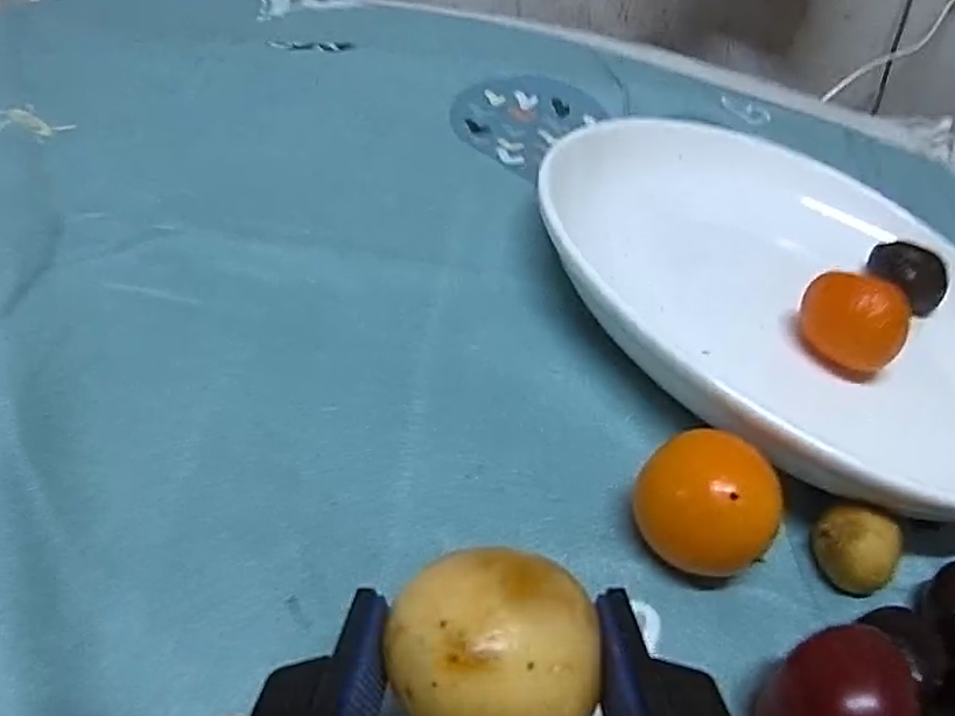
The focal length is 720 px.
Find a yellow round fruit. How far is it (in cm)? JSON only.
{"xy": [494, 659], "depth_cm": 9.8}
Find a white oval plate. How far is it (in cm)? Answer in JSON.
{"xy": [664, 245], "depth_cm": 29.4}
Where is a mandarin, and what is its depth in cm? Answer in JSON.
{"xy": [856, 317], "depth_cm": 24.1}
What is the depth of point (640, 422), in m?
0.220
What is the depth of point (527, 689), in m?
0.097
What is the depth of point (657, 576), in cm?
18.0
